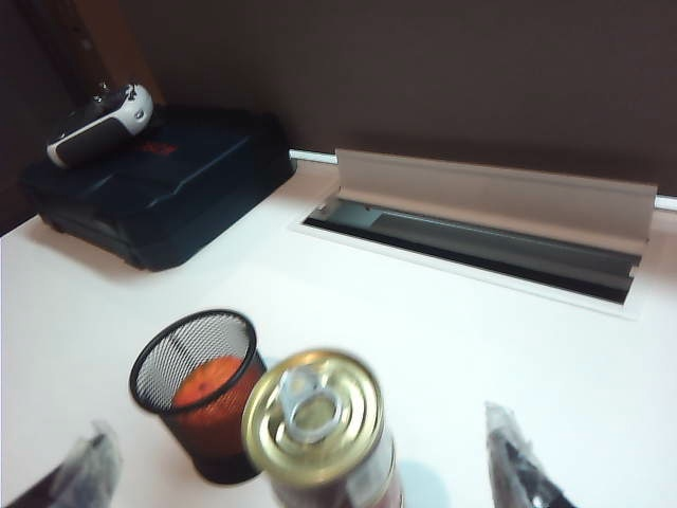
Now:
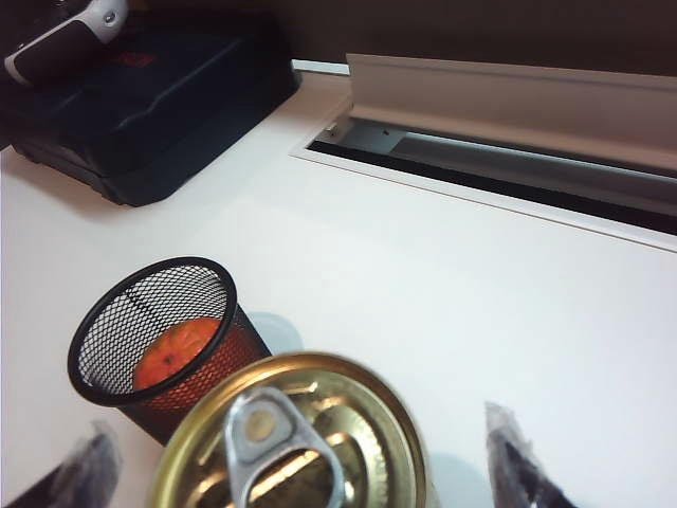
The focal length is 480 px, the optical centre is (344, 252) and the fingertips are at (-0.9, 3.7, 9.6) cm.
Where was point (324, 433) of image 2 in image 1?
[332, 387]
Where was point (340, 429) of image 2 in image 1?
[340, 386]
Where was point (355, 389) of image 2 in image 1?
[349, 368]
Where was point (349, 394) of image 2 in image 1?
[346, 370]
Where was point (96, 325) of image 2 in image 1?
[149, 359]
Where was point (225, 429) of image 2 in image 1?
[279, 386]
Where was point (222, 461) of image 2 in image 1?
[279, 403]
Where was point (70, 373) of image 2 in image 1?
[133, 391]
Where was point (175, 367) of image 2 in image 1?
[207, 391]
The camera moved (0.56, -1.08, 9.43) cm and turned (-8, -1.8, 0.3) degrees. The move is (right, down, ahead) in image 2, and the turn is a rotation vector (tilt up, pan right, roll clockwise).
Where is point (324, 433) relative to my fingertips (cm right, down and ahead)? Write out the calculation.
In image 1: (332, 387)
Lens distortion: small
With the camera's turn undone = (332, 387) rotated by (8, 1.8, -0.3) degrees = (348, 317)
Shift in y = 317 − 433 = -116 px
Pixels from centre = 317 − 252 = 65 px
Depth = (focal length × move down − pixels from centre × move ahead) / shift = (480 × (-1.08) − 65 × 9.43) / (-116) = (-518.4 − 612.95) / (-116) = -1131.35 / (-116) = 9.8 cm
Right of the camera = (x − centre x) × depth / focal length = (324 − 344) × 9.8 / 480 = -0.4 cm
Down from the camera = (y − centre y) × depth / focal length = (433 − 252) × 9.8 / 480 = 3.7 cm
Offset = (right, down, depth) − fingertips = (-0.4, 3.7, 9.8) − (-0.9, 3.7, 9.6) = (0.5, 0.0, 0.2) cm
If I closed now, would that point be between the fingertips? yes
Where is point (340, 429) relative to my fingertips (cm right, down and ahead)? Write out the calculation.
In image 1: (340, 386)
Lens distortion: small
With the camera's turn undone = (340, 386) rotated by (8, 1.8, -0.3) degrees = (356, 316)
Shift in y = 316 − 429 = -113 px
Pixels from centre = 316 − 252 = 64 px
Depth = (focal length × move down − pixels from centre × move ahead) / shift = (480 × (-1.08) − 64 × 9.43) / (-113) = (-518.4 − 603.52) / (-113) = -1121.92 / (-113) = 9.9 cm
Right of the camera = (x − centre x) × depth / focal length = (340 − 344) × 9.9 / 480 = -0.1 cm
Down from the camera = (y − centre y) × depth / focal length = (429 − 252) × 9.9 / 480 = 3.7 cm
Offset = (right, down, depth) − fingertips = (-0.1, 3.7, 9.9) − (-0.9, 3.7, 9.6) = (0.8, 0.0, 0.3) cm
If I closed now, would that point be between the fingertips? yes
